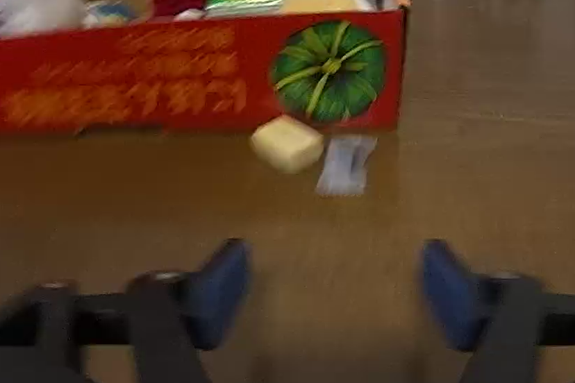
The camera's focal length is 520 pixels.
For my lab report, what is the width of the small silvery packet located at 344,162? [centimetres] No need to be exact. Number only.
2
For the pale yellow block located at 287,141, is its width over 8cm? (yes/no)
No
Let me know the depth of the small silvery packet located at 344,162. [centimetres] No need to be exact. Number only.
26
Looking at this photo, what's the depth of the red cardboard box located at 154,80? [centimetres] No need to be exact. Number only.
26
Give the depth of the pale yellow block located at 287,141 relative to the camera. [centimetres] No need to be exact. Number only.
25
